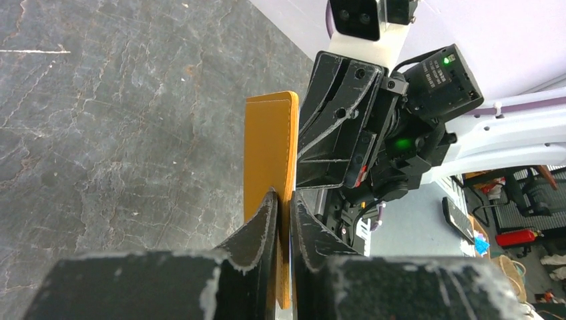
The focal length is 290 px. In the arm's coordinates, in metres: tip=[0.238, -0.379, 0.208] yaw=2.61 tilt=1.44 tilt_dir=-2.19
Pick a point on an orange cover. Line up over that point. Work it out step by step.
Orange cover: pixel (271, 109)
Going straight down, the gripper lands at: (164, 260)
Error right in the picture ≈ -0.025 m (as if seen from straight overhead; perspective puts the point's pixel right of the landing spot)
Error up in the picture ≈ 0.031 m
Picture right, in the arm's axes = (cos(yaw), sin(yaw)) = (cos(2.61), sin(2.61)) = (-0.862, 0.507)
Picture up, in the arm's axes = (-sin(yaw), cos(yaw)) = (-0.507, -0.862)
Move = error right · picture right + error up · picture up = -0.025 · (-0.862, 0.507) + 0.031 · (-0.507, -0.862) = (0.006, -0.039) m
Goal = tip + move = (0.238, -0.379) + (0.006, -0.039) = (0.244, -0.418) m
Length of the move = √(0.006² + (-0.039)²) = 0.039 m
Lined up before moving (within 0.02 m)? 0.039 ≥ 0.02, so no
